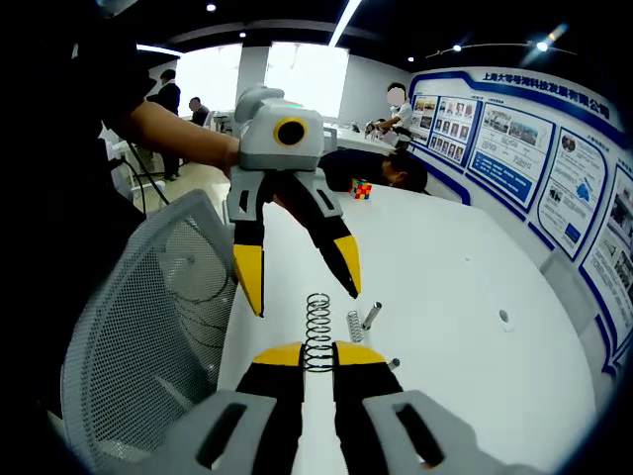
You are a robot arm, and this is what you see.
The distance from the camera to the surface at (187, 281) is 27.3 centimeters.
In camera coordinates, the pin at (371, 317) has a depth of 28.7 centimeters.
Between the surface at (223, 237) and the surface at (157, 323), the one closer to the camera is the surface at (157, 323).
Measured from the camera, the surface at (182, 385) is 18.7 centimeters away.
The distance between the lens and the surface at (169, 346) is 20.2 centimeters.
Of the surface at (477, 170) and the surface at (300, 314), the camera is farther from the surface at (477, 170).
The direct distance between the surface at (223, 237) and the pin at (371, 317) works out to 28.6 centimeters.
